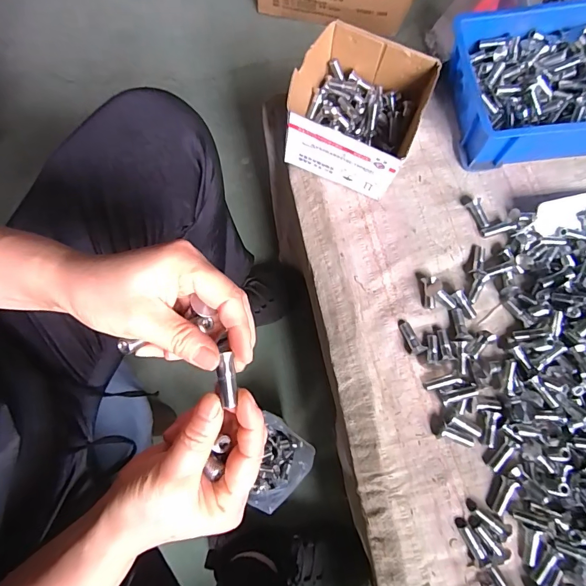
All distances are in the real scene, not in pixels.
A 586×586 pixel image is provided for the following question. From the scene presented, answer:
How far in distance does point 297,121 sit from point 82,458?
0.418 meters

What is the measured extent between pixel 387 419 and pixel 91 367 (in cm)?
31.9

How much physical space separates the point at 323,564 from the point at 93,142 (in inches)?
24.15

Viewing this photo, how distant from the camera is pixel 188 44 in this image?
940 millimetres

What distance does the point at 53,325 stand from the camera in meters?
0.393

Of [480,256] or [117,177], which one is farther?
[480,256]

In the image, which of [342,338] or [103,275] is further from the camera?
[342,338]

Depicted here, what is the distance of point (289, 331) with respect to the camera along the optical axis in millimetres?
714

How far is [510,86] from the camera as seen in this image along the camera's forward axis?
0.494m

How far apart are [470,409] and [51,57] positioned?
3.704 ft

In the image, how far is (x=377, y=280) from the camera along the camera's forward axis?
44.8 centimetres

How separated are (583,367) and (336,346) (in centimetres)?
25.5

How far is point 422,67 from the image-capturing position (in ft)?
1.488

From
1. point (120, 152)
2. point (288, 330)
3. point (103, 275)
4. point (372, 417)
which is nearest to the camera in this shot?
point (103, 275)

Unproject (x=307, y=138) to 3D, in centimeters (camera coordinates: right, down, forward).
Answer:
(1.6, -16.8, 43.0)

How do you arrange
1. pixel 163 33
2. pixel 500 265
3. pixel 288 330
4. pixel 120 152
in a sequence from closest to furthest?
pixel 120 152 → pixel 500 265 → pixel 288 330 → pixel 163 33

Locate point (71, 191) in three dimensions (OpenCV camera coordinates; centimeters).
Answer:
(-21.5, -9.8, 38.3)

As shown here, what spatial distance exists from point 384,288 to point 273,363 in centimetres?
33.4

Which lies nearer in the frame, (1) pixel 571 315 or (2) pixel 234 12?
(1) pixel 571 315

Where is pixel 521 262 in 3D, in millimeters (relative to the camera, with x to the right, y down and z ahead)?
(262, -35, 453)

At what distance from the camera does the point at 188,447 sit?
0.764 feet

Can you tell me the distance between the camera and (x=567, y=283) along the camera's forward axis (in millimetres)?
431

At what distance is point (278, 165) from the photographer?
590 millimetres
